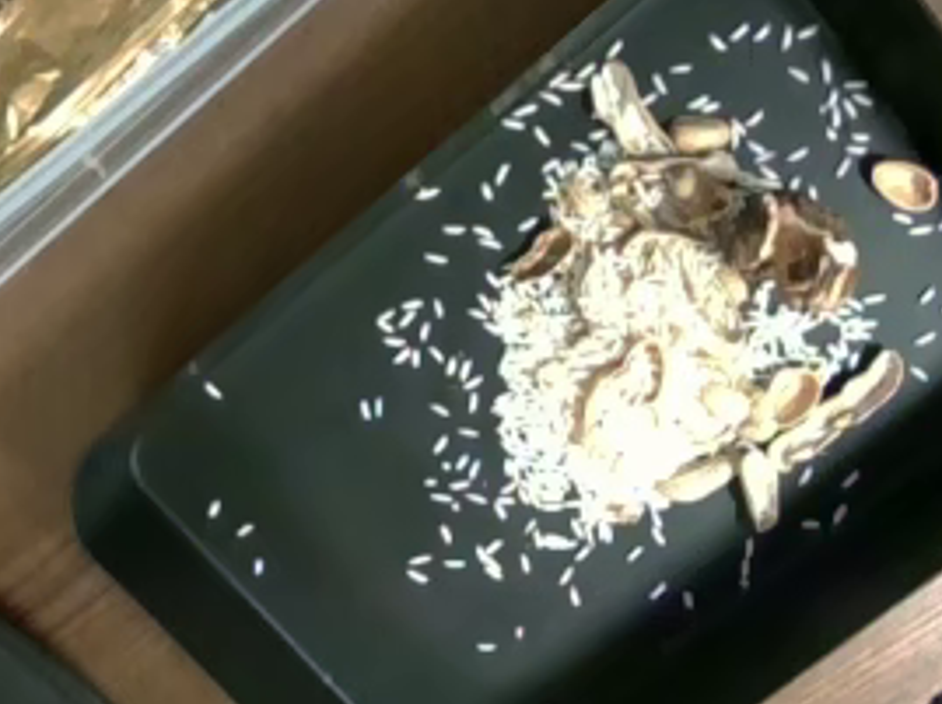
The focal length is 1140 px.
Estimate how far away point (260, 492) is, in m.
0.369
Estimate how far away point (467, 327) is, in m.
0.354
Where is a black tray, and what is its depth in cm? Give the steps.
Pixel: (478, 702)
Edges: (418, 168), (828, 647)
Span in the image = √((828 − 418)² + (647 − 168)²) = 631 px
True span ≈ 19.1 cm
Depth = focal length × true span ÷ span in the image = 1140 × 19.1 ÷ 631 = 34.5 cm
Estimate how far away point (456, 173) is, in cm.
34.5
